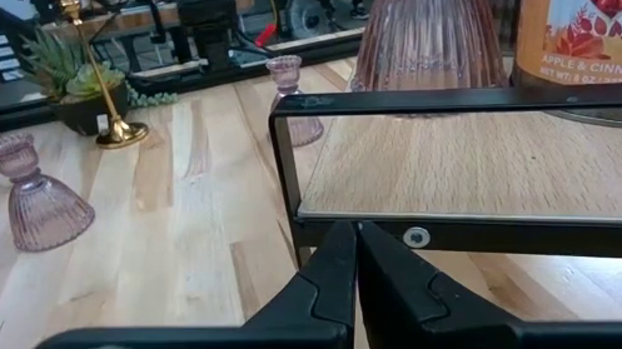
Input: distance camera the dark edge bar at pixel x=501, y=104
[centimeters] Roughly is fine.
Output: 9 centimeters, roughly.
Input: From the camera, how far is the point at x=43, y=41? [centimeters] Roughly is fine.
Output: 55 centimeters, roughly.
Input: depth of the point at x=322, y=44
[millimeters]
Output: Approximately 763 millimeters.
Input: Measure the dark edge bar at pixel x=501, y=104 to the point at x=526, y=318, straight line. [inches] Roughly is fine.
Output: That's roughly 8 inches.
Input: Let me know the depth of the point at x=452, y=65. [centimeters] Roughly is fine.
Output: Roughly 15 centimeters from the viewpoint.
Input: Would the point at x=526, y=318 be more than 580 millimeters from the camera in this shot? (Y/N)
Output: N
